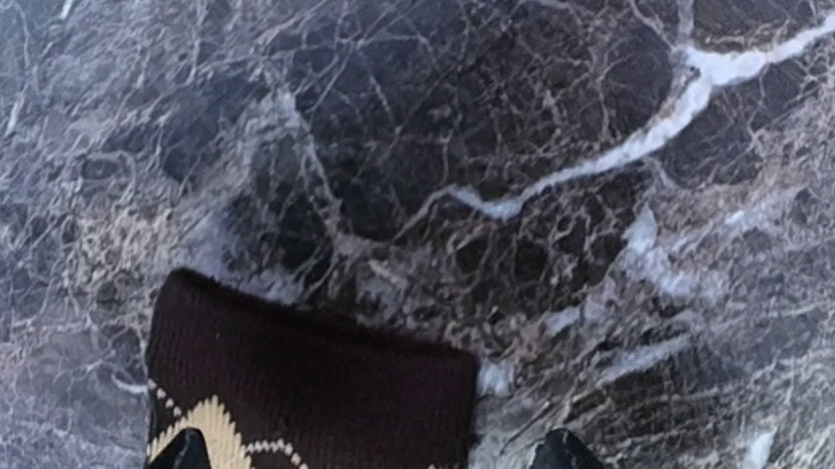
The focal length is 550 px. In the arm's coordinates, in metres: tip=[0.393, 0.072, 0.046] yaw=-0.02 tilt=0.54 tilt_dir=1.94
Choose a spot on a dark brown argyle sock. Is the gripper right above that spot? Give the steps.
Dark brown argyle sock: at (332, 421)
Going straight down, the gripper lands at: (411, 375)
Gap right in the picture ≈ -0.016 m
Gap up in the picture ≈ -0.010 m
Picture right, in the arm's axes = (cos(yaw), sin(yaw)) = (cos(-0.02), sin(-0.02)) = (1.000, -0.020)
Picture up, in the arm's axes = (-sin(yaw), cos(yaw)) = (0.020, 1.000)
Move = gap right × picture right + gap up × picture up = -0.016 × (1.000, -0.020) + (-0.010) × (0.020, 1.000) = (-0.016, -0.010) m
Goal = tip + move = (0.393, 0.072) + (-0.016, -0.010) = (0.377, 0.062) m
Distance to move = √((-0.016)² + (-0.010)²) = 0.019 m
Lined up (within 0.02 m)? 0.019 < 0.02, so yes
